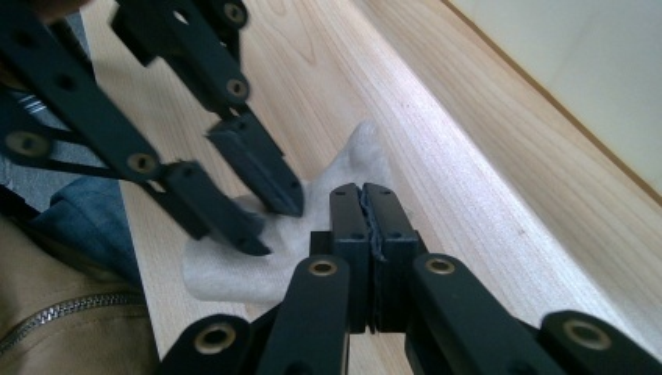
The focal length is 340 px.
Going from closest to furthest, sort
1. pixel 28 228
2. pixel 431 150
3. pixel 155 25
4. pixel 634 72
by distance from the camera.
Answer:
pixel 155 25 < pixel 634 72 < pixel 431 150 < pixel 28 228

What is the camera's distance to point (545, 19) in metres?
0.14

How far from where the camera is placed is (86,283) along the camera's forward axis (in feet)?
0.65

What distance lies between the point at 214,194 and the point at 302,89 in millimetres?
109

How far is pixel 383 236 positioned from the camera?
0.07 metres

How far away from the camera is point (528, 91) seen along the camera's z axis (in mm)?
171

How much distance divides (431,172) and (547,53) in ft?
0.24

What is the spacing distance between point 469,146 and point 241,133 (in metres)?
0.11

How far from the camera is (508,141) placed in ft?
0.53

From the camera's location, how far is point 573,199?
14.6cm

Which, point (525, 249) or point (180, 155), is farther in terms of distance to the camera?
point (180, 155)

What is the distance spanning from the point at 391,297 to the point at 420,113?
0.13 metres

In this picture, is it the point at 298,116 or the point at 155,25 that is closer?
the point at 155,25

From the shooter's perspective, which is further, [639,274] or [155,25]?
[639,274]

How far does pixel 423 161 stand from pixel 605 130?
76 mm

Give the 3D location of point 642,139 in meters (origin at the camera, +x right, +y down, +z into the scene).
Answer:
(0.121, -0.018, 0.130)

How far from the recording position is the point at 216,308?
0.15m

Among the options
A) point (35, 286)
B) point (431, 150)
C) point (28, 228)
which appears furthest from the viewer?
point (28, 228)

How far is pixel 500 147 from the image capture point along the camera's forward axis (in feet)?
0.53

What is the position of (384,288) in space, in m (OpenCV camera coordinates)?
(0.011, 0.020, 0.067)

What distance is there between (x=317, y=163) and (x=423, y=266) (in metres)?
0.11

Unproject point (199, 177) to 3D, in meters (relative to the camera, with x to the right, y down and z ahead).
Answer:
(-0.037, -0.003, 0.096)

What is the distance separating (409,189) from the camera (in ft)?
0.52
